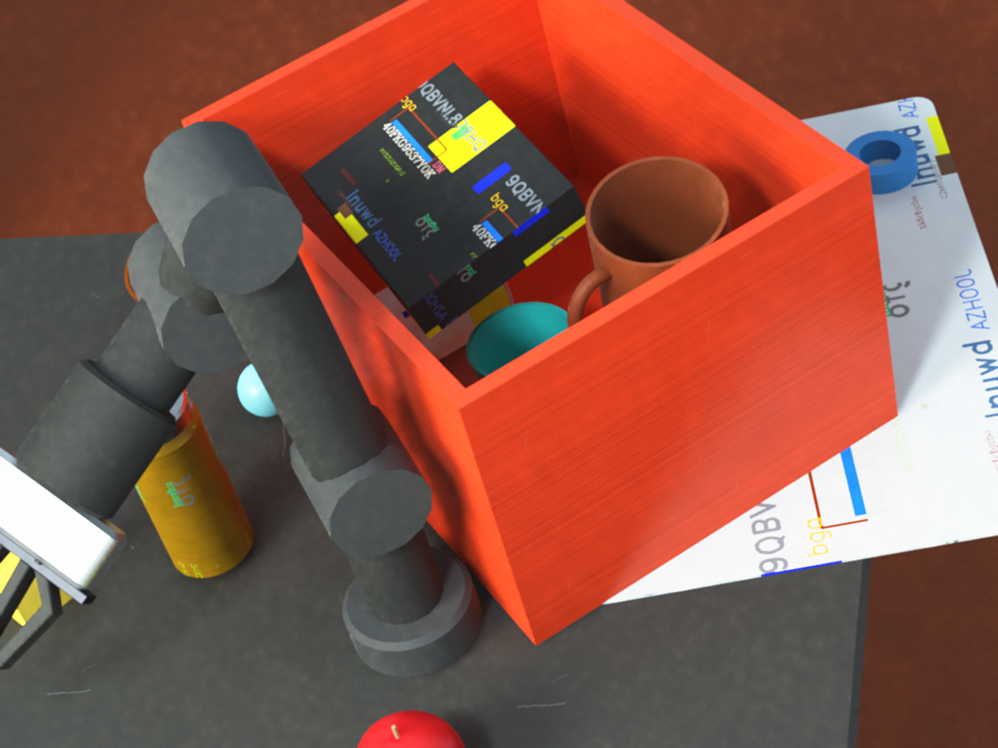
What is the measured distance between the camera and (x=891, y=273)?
4.843 feet

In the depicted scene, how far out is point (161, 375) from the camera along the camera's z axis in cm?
116.7

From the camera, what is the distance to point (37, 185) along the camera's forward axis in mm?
3082

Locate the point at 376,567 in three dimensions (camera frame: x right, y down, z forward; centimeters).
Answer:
(-7.7, 12.1, 125.3)

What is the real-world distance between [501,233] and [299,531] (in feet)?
0.87

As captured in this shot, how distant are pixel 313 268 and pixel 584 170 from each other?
0.39 meters

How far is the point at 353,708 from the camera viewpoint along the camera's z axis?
129.5 cm

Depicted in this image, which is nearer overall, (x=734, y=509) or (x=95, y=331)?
(x=734, y=509)

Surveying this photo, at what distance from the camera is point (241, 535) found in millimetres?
1398

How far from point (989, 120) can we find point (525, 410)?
66.53 inches

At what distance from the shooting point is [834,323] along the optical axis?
1.28 metres

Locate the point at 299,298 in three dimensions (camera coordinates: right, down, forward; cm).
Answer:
(-11.0, -4.2, 110.8)

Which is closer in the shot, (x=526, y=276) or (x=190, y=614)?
(x=190, y=614)

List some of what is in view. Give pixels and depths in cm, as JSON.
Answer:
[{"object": "jar", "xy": [195, 499], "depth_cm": 135.1}]

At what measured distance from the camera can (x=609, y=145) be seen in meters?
1.55

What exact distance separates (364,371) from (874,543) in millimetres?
352

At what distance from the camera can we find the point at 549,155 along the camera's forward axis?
1.61m

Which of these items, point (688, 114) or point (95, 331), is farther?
point (95, 331)
